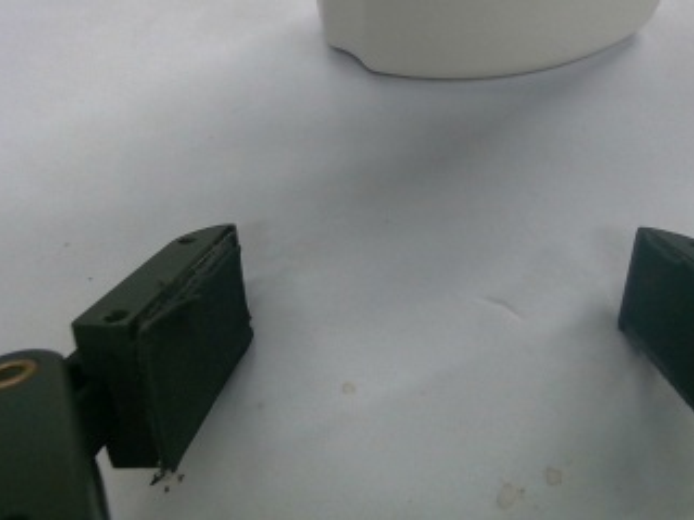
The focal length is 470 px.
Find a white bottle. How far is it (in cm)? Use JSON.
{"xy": [423, 37], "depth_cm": 12.6}
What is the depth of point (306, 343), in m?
0.10
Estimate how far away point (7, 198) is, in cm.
11.6
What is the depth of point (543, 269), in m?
0.11
